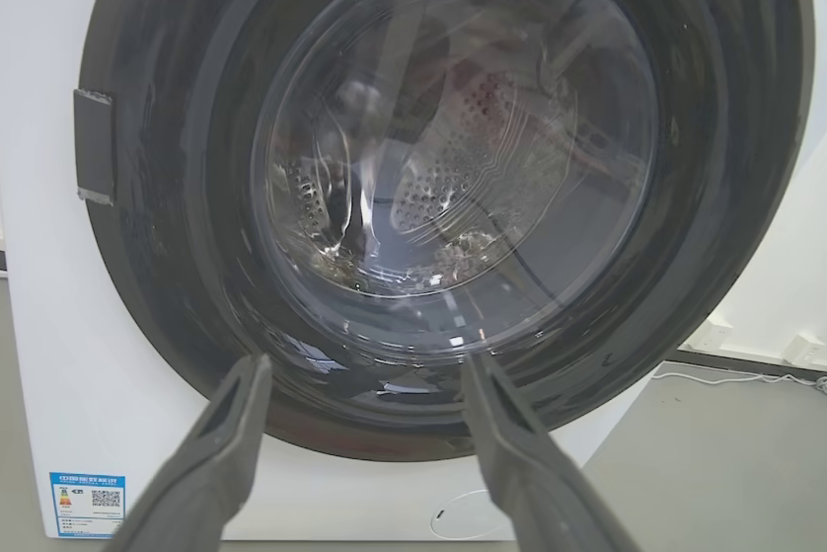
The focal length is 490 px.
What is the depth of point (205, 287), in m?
0.370
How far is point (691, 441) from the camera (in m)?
1.164
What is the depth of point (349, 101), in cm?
34.4
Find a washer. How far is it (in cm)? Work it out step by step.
Pixel: (371, 167)
Endpoints: (7, 248), (754, 248)
Size in the image = 754 - 7 = 747 px
Actual size ≈ 59.3 cm
Distance from the camera = focal length * actual size / size in the image = 490 * 59.3 / 747 = 38.9 cm
